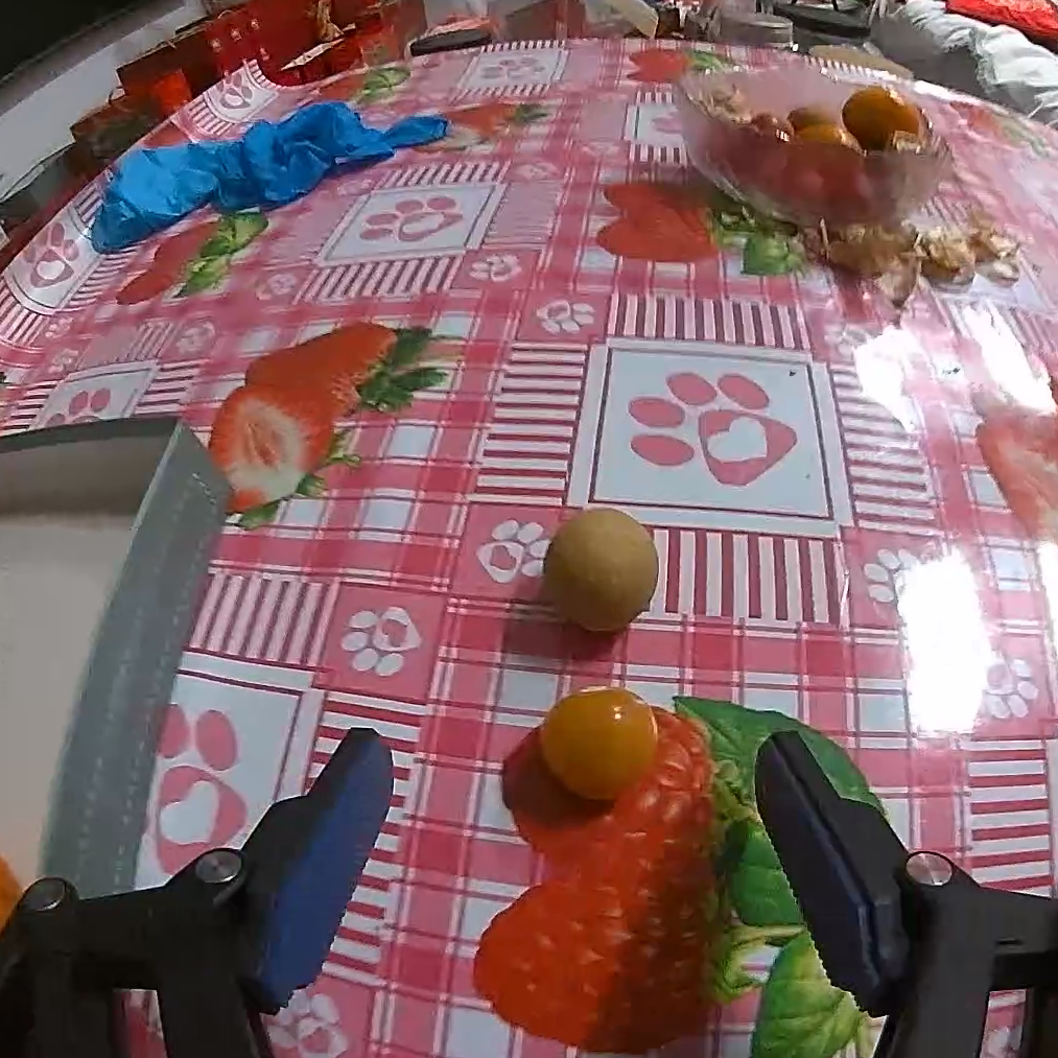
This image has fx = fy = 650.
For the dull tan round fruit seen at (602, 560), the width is 0.025 m.
